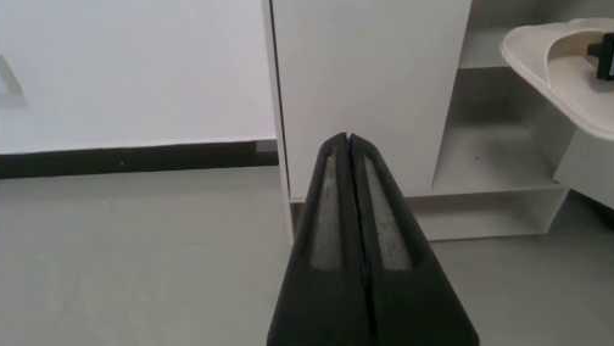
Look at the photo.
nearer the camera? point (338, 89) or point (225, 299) Point (338, 89)
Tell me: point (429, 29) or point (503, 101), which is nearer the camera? Point (429, 29)
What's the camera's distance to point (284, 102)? Approx. 21.1 inches
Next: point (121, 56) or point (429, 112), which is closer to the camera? Point (429, 112)
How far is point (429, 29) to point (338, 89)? Approx. 5.4 inches
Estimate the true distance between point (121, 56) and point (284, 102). Approx. 16.0 inches
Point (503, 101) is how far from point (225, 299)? Approx. 26.4 inches
